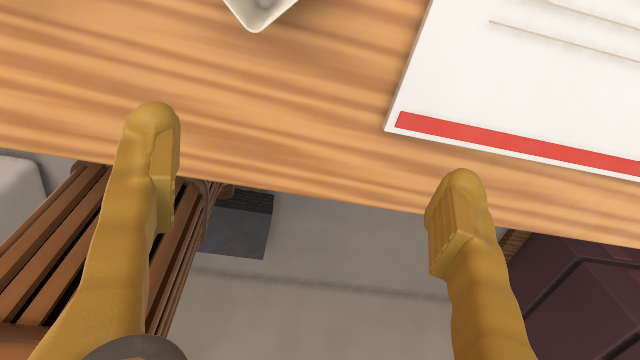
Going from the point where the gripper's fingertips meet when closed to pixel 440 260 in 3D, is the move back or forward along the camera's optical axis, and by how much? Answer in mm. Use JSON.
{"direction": "back", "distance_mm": 23}

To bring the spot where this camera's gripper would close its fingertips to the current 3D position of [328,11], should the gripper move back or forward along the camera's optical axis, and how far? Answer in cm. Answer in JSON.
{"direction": "forward", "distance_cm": 21.1}

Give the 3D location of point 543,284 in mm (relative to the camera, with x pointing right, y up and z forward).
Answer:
(970, -454, 1474)

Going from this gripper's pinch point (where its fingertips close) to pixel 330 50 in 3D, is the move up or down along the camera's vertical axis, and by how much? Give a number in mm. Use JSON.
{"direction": "up", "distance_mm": 136}

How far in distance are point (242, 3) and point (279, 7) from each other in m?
0.032

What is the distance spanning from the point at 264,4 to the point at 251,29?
0.317 feet

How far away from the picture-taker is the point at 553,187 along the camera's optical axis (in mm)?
495

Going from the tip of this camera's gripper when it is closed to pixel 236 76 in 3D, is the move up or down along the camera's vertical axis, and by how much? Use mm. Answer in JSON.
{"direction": "up", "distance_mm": 111}

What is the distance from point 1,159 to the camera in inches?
48.78

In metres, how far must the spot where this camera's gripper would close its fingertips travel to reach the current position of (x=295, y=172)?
0.325

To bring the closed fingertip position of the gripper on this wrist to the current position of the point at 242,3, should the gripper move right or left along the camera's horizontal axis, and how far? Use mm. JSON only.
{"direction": "left", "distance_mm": 63}

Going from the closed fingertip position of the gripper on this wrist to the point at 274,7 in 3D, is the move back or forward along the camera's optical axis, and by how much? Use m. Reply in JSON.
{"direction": "forward", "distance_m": 0.175}

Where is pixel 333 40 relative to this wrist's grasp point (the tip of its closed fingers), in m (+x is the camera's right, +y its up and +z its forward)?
(0.017, 0.144, 0.228)

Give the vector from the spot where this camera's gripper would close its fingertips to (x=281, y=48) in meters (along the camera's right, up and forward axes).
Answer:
(-0.039, 0.136, 0.230)

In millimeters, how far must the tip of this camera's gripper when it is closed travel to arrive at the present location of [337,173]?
329

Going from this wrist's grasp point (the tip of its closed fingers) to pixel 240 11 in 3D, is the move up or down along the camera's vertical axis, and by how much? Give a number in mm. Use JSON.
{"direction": "up", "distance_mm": 127}

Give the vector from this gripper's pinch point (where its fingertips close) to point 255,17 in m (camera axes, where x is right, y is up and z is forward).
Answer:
(-0.054, 0.137, 0.161)

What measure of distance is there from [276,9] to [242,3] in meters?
0.029

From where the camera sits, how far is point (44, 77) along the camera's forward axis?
1.221ft

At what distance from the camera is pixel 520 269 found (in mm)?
1611
